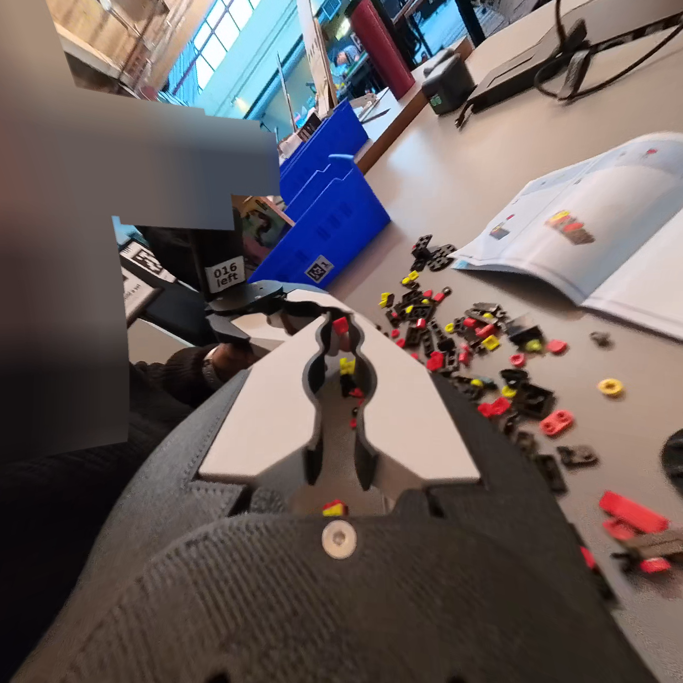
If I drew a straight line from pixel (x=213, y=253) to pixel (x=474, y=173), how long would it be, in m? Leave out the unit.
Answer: 0.309
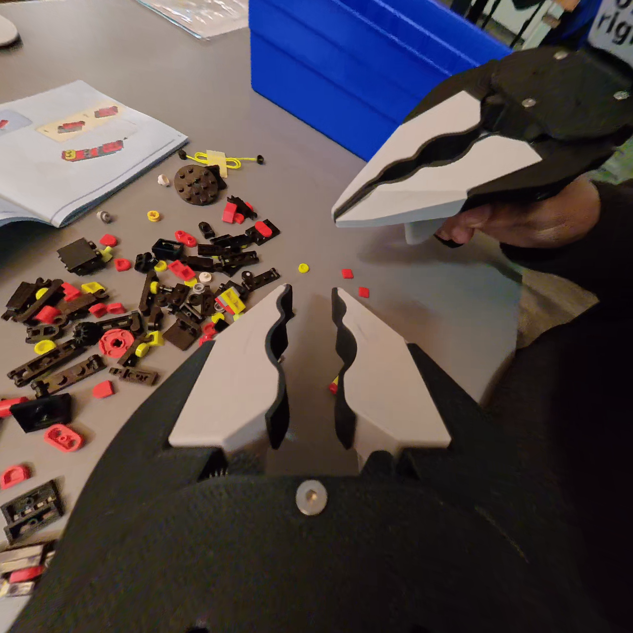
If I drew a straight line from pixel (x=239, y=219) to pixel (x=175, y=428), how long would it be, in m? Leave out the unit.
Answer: 0.185
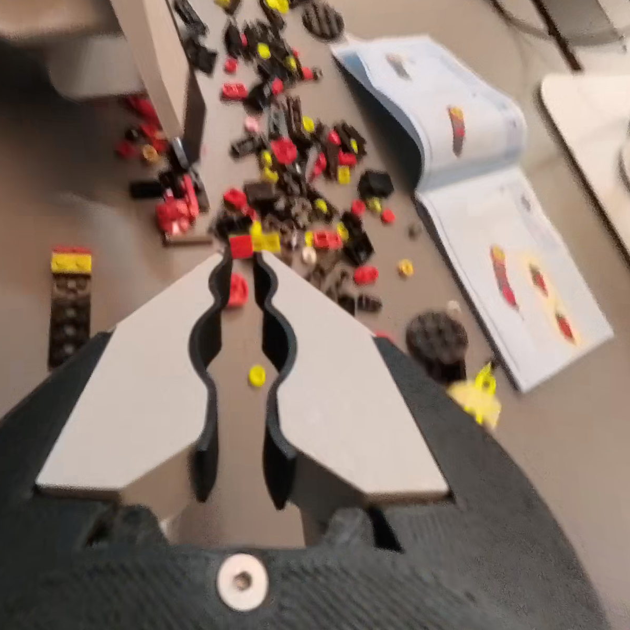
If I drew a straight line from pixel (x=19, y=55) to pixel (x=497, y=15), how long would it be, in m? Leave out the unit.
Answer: 0.398
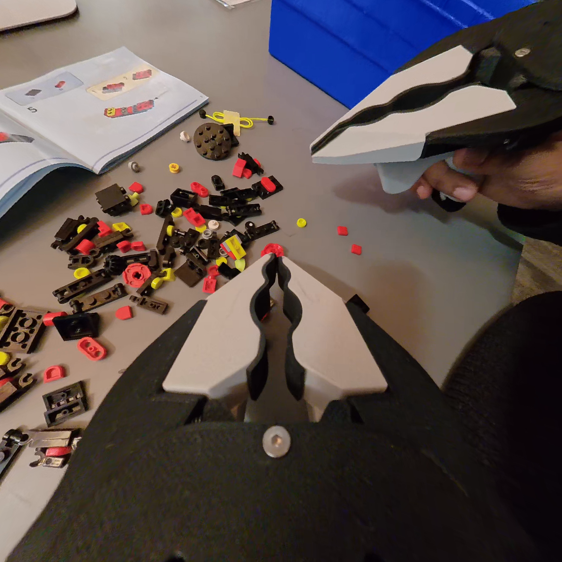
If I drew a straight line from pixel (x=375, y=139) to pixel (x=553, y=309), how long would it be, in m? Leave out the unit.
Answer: 0.213
